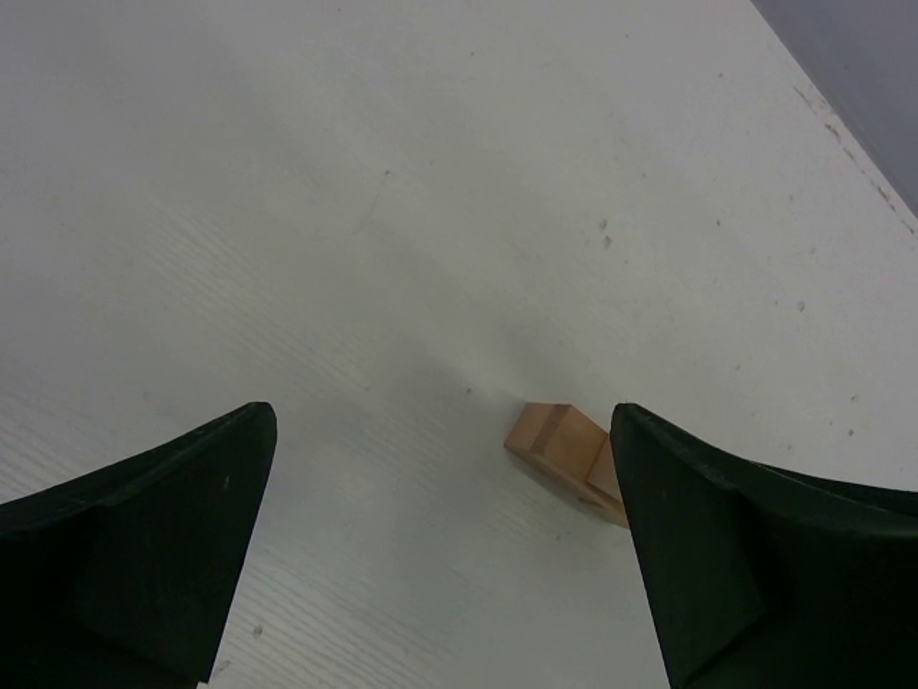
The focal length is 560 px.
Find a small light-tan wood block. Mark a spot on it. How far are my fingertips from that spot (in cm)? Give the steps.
Where the fingertips would meet: pixel (437, 441), depth ≈ 14.8 cm
Small light-tan wood block: pixel (552, 437), depth ≈ 28.1 cm
Ahead = object depth − fingertip depth = 28.1 − 14.8 = 13.3 cm
Right of the fingertips ≈ 5.1 cm
Down from the fingertips ≈ 2.0 cm
Straight-line distance = √(ahead² + right² + down²) = √(13.3² + 5.1² + 2.0²) = 14.4 cm
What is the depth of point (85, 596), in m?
0.076
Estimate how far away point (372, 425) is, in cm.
27.8
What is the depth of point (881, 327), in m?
0.449
